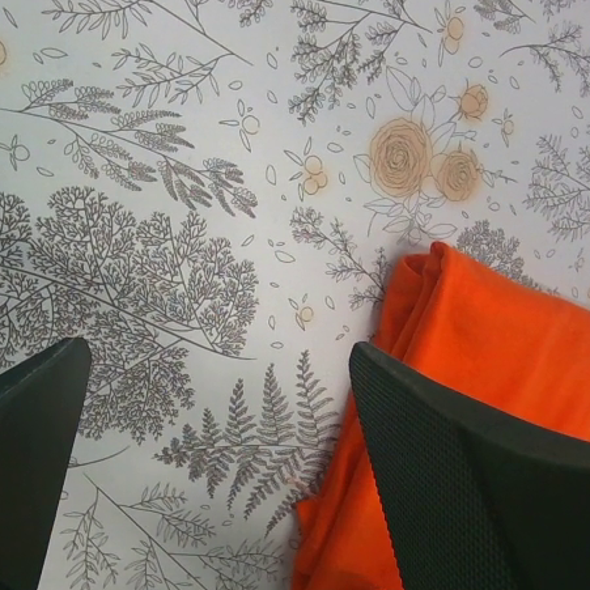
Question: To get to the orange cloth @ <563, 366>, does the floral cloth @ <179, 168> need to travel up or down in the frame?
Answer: down

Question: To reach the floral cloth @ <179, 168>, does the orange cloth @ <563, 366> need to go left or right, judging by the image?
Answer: left

